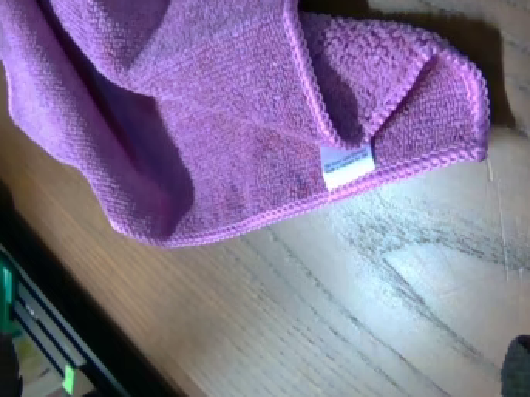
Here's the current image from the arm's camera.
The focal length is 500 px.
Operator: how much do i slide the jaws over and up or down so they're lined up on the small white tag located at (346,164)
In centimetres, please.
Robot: About 3.0 cm right and 1.0 cm up.
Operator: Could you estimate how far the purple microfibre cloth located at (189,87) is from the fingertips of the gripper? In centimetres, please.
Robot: The fingertips are 10.9 cm from the purple microfibre cloth.
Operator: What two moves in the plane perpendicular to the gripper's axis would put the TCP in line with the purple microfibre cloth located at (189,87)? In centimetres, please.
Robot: The alignment correction needed for the purple microfibre cloth located at (189,87) in the tool frame is 2.4 cm left and 3.0 cm up.
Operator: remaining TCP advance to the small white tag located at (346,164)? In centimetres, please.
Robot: Close to 8.1 cm.
